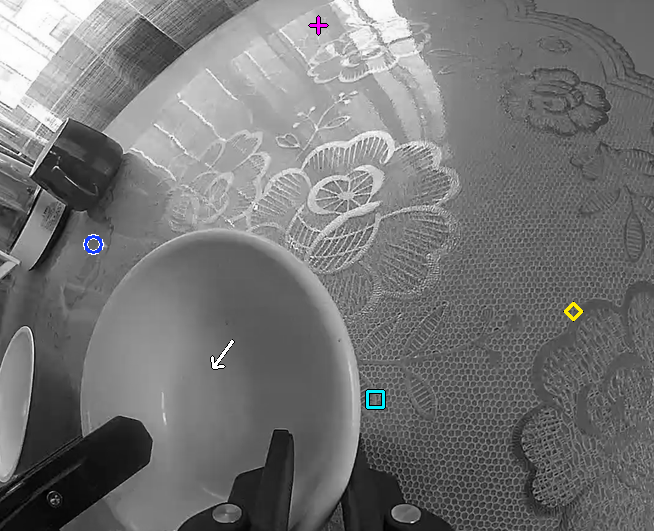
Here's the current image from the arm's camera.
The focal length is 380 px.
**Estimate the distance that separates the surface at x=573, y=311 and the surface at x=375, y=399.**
3.0 inches

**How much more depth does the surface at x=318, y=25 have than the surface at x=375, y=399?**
6.8 inches

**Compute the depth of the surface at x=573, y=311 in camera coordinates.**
4.2 inches

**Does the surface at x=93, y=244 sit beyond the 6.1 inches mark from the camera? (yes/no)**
yes

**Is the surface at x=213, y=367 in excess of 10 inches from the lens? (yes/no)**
no

